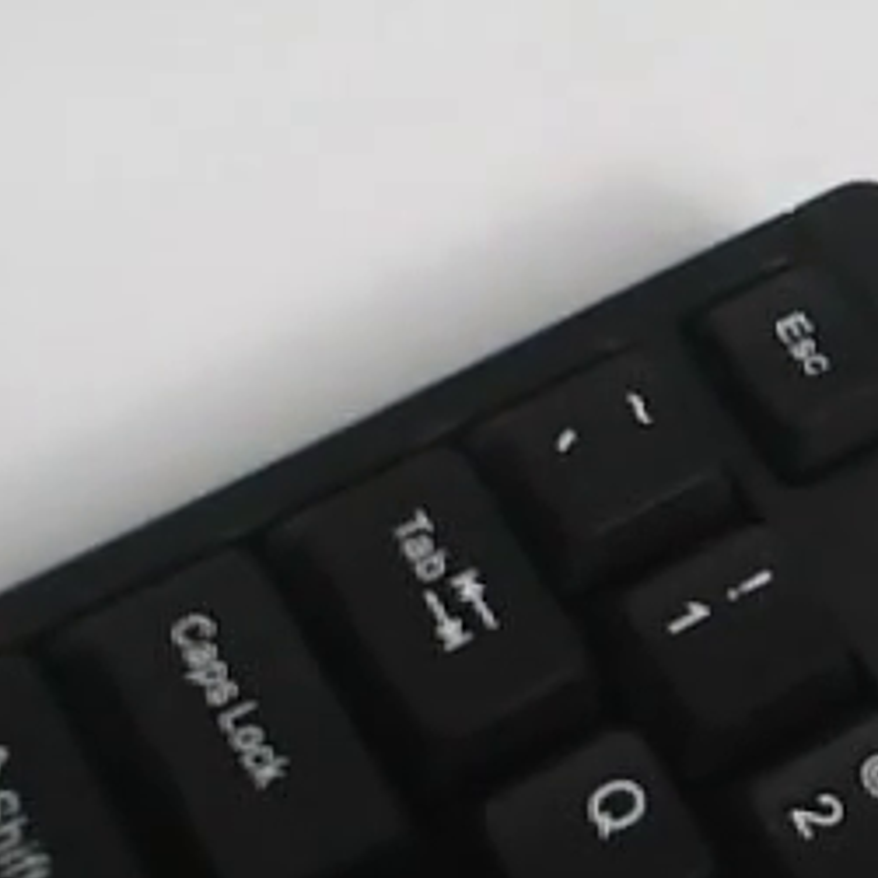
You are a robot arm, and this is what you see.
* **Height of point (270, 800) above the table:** 2.2 cm
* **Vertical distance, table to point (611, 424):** 2.2 cm
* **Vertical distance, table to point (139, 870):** 2.1 cm
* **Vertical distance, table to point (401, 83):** 0.0 cm
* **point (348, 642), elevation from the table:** 2.1 cm
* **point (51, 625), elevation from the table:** 1.8 cm
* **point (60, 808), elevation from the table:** 2.1 cm
